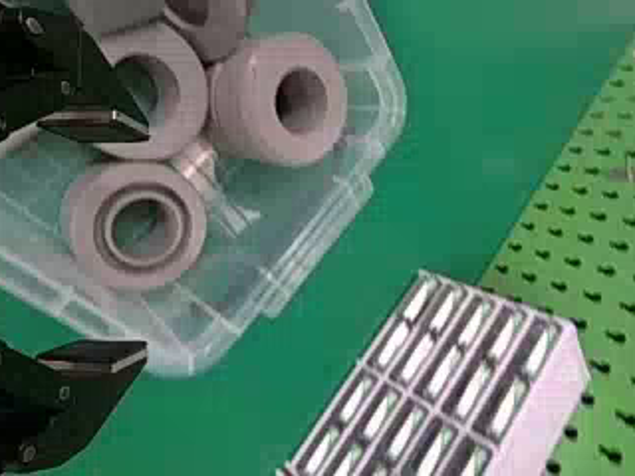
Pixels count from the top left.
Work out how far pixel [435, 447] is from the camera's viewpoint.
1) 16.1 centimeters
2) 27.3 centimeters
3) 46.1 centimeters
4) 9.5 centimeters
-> 3) 46.1 centimeters
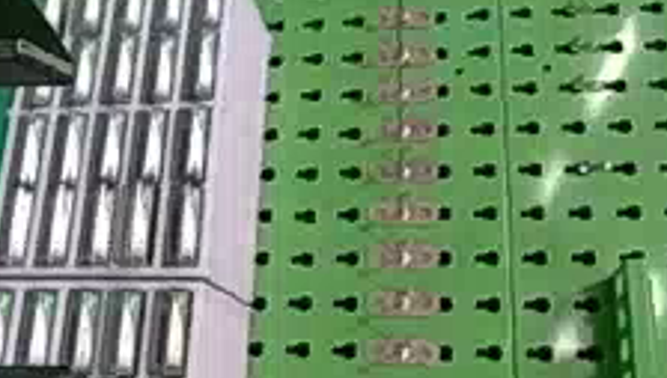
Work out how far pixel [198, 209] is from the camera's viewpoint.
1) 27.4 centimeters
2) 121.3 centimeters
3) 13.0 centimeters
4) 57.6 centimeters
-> 4) 57.6 centimeters
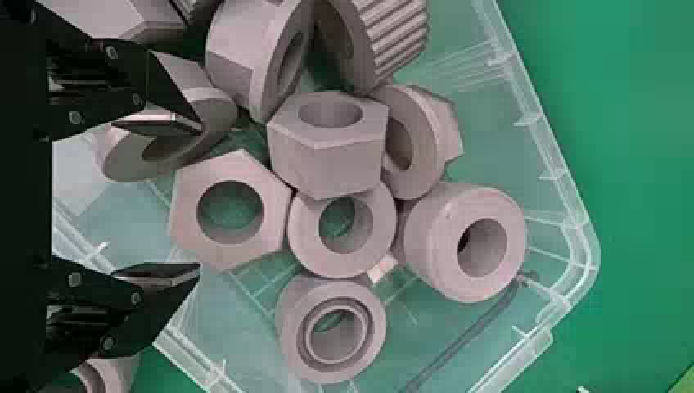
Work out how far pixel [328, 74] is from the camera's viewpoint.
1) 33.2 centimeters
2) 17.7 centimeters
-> 1) 33.2 centimeters
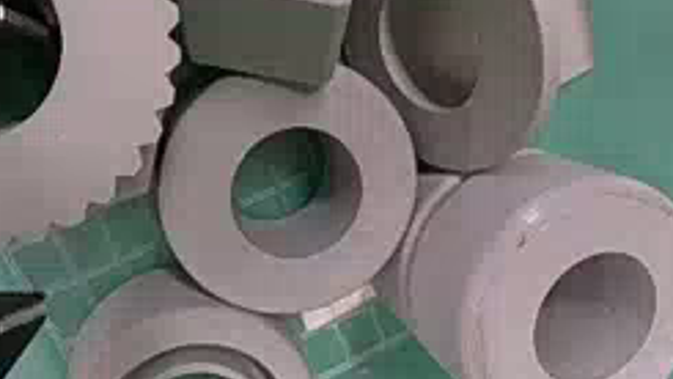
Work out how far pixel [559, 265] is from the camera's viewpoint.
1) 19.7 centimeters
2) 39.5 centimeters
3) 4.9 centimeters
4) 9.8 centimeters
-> 1) 19.7 centimeters
